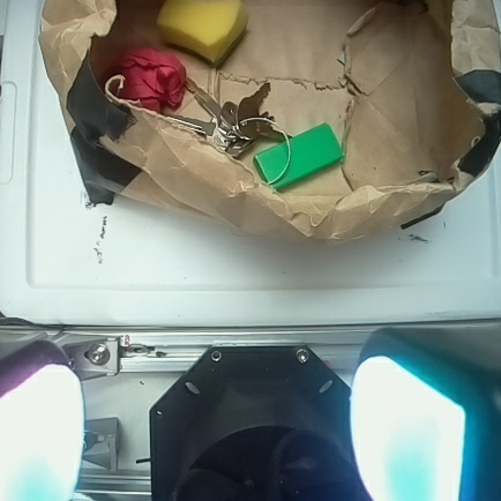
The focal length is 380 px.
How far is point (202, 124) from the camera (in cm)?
28.8
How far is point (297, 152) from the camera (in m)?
0.279
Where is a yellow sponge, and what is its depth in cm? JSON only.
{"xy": [204, 27], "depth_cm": 26.6}
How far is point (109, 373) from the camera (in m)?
0.282
